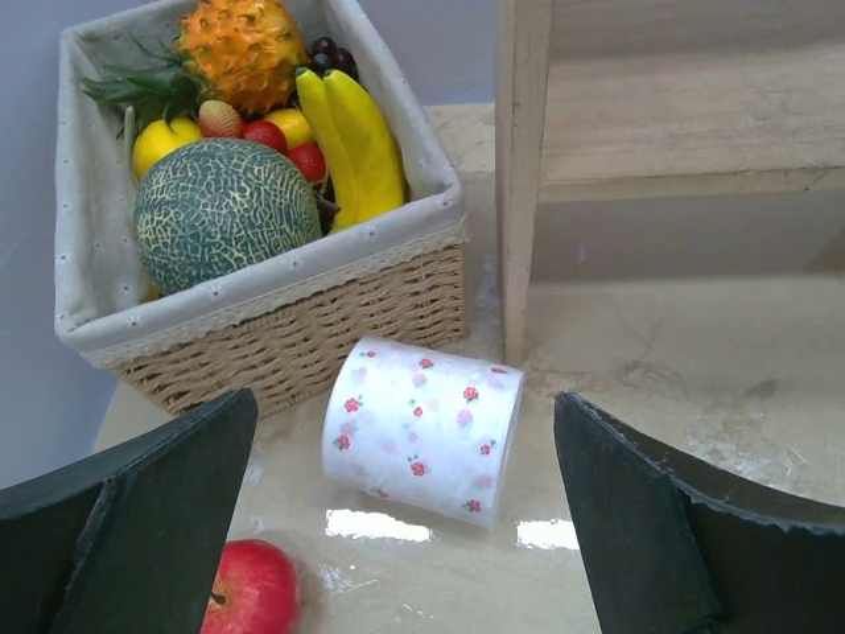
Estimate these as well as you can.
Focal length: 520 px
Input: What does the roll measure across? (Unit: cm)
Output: 11.6 cm
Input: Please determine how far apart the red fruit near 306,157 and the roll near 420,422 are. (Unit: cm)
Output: 26.2 cm
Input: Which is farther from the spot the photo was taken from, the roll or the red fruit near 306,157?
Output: the red fruit
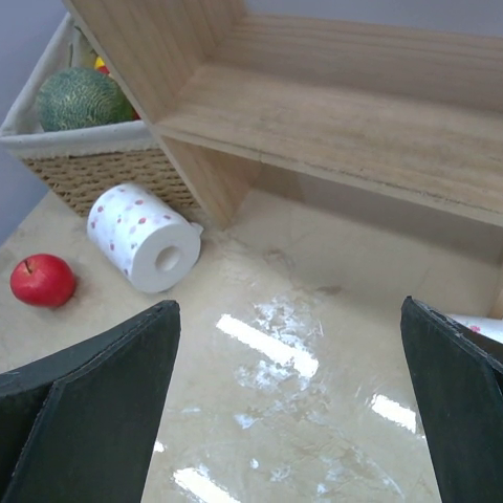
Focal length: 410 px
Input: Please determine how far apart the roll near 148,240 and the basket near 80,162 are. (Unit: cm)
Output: 17.9 cm
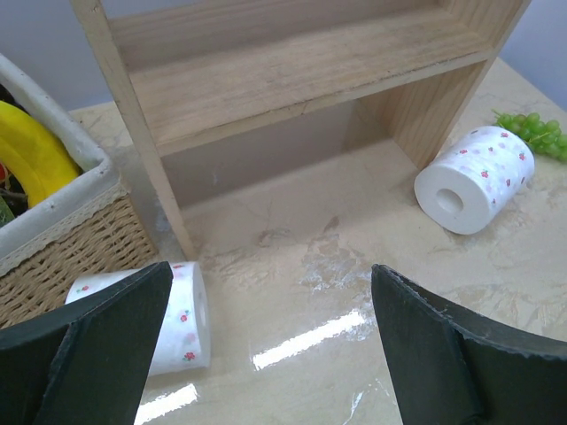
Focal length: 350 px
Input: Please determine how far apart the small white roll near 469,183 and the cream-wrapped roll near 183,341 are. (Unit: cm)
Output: 37.0 cm
